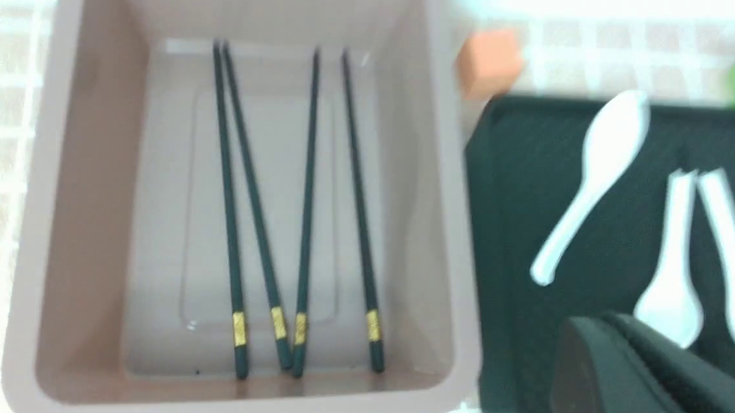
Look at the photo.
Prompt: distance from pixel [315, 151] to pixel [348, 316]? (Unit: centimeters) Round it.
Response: 12

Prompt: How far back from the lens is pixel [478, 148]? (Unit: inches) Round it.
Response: 16

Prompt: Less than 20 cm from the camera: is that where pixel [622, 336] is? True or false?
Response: True

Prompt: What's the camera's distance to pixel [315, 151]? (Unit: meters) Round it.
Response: 0.41

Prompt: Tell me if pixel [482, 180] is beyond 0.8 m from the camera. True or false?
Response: False

